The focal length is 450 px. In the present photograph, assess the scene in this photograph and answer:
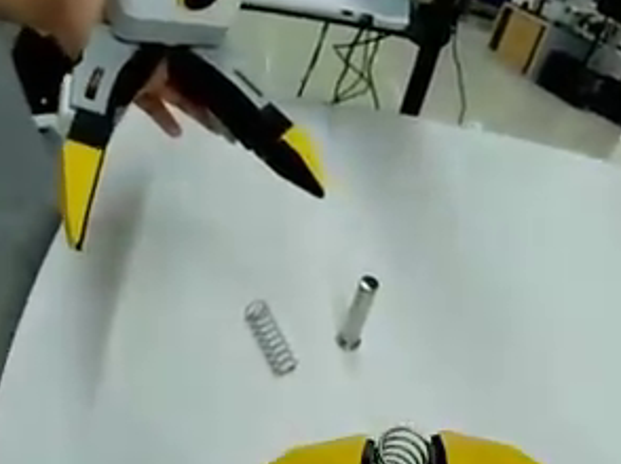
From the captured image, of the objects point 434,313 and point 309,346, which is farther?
point 434,313

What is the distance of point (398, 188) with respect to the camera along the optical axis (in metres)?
0.468

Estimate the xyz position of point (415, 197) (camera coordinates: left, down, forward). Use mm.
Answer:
(-110, -37, 462)

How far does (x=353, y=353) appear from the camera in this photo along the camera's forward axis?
28.6 cm

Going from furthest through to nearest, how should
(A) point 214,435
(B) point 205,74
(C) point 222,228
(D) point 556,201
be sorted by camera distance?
(D) point 556,201, (C) point 222,228, (B) point 205,74, (A) point 214,435

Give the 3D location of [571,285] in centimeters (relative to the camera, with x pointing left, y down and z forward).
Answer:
(-25.8, 5.4, 38.8)

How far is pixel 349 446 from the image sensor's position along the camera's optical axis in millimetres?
98

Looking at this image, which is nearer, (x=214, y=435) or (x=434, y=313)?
(x=214, y=435)

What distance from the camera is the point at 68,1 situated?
0.239 metres

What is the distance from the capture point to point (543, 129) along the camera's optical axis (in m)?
3.228

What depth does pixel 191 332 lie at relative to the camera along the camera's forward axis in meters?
0.277

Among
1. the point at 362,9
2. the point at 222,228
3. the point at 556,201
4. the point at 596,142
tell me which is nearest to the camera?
the point at 222,228

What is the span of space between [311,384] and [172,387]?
0.278 feet

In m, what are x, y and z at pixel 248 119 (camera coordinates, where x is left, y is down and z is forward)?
(0.041, -0.071, 0.276)

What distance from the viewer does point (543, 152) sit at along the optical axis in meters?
0.668

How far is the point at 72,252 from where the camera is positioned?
311mm

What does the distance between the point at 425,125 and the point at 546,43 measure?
15.039 ft

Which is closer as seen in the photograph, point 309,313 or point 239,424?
point 239,424

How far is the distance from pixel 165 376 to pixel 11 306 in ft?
0.454

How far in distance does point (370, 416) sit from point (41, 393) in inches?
7.88

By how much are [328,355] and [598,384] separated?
0.220 metres

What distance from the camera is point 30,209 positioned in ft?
1.017

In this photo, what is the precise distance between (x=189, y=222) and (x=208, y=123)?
3.61 inches
